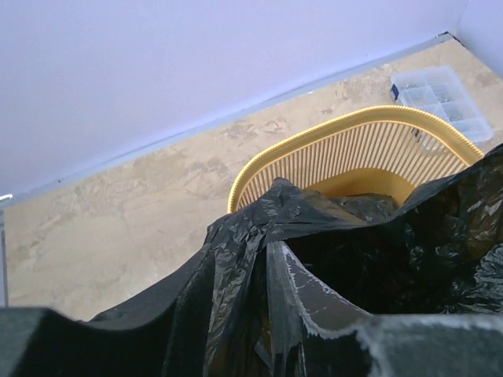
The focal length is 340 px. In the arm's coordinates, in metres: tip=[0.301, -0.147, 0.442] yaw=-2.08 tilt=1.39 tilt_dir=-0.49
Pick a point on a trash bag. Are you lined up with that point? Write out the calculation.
Trash bag: pixel (407, 259)
Where the gripper would land if it went straight down: (278, 352)
Gap right in the picture ≈ 0.124 m
Gap up in the picture ≈ 0.046 m
Picture right, in the arm's axes = (cos(yaw), sin(yaw)) = (cos(-2.08), sin(-2.08)) = (-0.487, -0.873)
Picture up, in the arm's axes = (-sin(yaw), cos(yaw)) = (0.873, -0.487)
Move = gap right · picture right + gap up · picture up = 0.124 · (-0.487, -0.873) + 0.046 · (0.873, -0.487) = (-0.020, -0.131) m
Target = tip + move = (0.301, -0.147) + (-0.020, -0.131) = (0.281, -0.278) m
Length of the move = √((-0.020)² + (-0.131)²) = 0.133 m
Lined up (within 0.02 m)? 0.133 ≥ 0.02, so no
